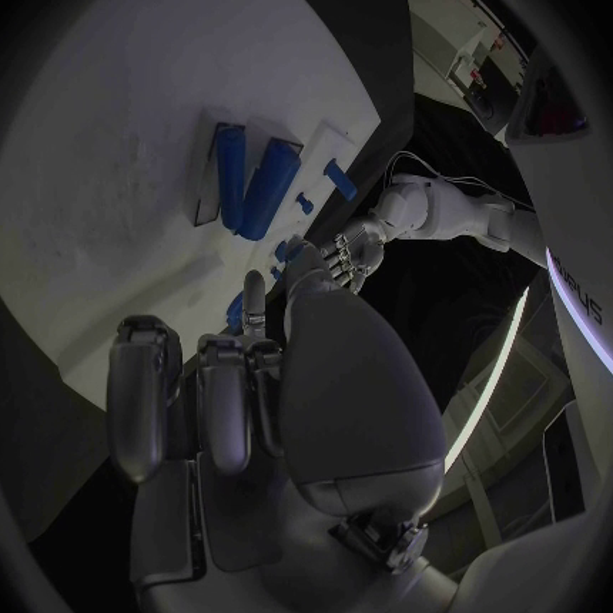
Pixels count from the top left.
From the viewpoint of this photo, the point at (163, 151) is 6 cm away.
The point at (154, 295) appears at a camera distance of 11 cm.
Of the point at (315, 225) and the point at (136, 287), the one with the larger depth is the point at (315, 225).
Measured from the camera, the point at (187, 231) sits behind the point at (231, 190) by 2 cm.
The camera sees the point at (123, 291) at a depth of 9 cm.
